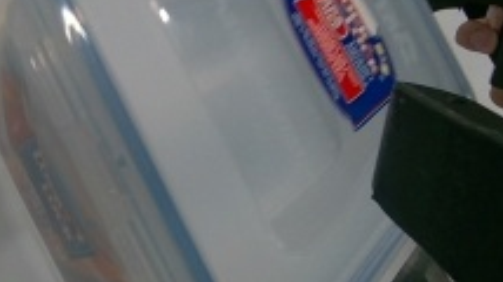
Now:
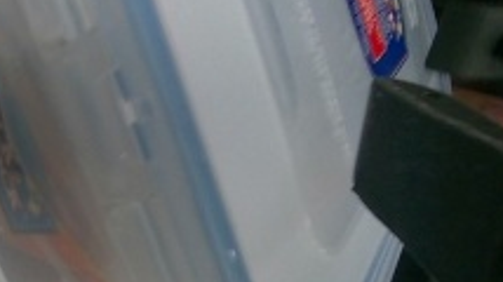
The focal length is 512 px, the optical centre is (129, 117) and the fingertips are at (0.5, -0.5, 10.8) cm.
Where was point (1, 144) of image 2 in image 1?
[54, 195]
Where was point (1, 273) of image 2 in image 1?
out of view
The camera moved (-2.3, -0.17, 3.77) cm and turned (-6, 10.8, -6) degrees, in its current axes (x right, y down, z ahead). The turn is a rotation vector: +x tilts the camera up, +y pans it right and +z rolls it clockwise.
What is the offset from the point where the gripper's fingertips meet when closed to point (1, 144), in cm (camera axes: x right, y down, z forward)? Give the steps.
In image 1: (54, 195)
Lens distortion: small
Corrected for the turn = (54, 195) rotated by (6, -10.8, 6) degrees = (-53, 129)
Parallax in x = -53 - 1 = -54 px
Pixels from centre = -53 - 129 = -182 px
Depth = (focal length * move right - pixels from centre * move ahead) / parallax = (512 * (-2.3) - (-182) * 3.77) / (-54) = (-1177.6 - (-686.14)) / (-54) = -491.46 / (-54) = 9.1 cm
Right of the camera = (x - centre x) * depth / focal length = (1 - 129) * 9.1 / 512 = -2.3 cm
Down from the camera = (y - centre y) * depth / focal length = (144 - 117) * 9.1 / 512 = 0.5 cm
From the fingertips = (right, down, depth) - fingertips = (-2.3, 0.5, 9.1) - (0.5, -0.5, 10.8) = (-2.8, 1.0, -1.7) cm
Between the fingers? maybe
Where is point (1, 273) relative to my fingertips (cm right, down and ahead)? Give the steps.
In image 1: out of view, so can't triangulate
Depth by eye ~ 11.9 cm
Right of the camera = (x - centre x) * depth / focal length = (1 - 129) * 11.9 / 512 = -3.0 cm
Down from the camera = (y - centre y) * depth / focal length = (273 - 117) * 11.9 / 512 = 3.6 cm
From the fingertips = (right, down, depth) - fingertips = (-3.0, 3.6, 11.9) - (0.5, -0.5, 10.8) = (-3.5, 4.1, 1.1) cm
Between the fingers? no
